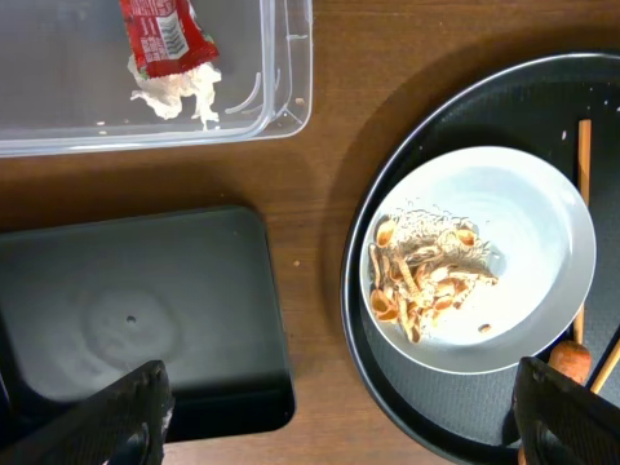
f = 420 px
To keep the red wrapper in the shot while discarding one half, left or right, which half goes?

right

Do you agree or disagree: the gripper isn't to the right of the red wrapper in the wrist camera image.

disagree

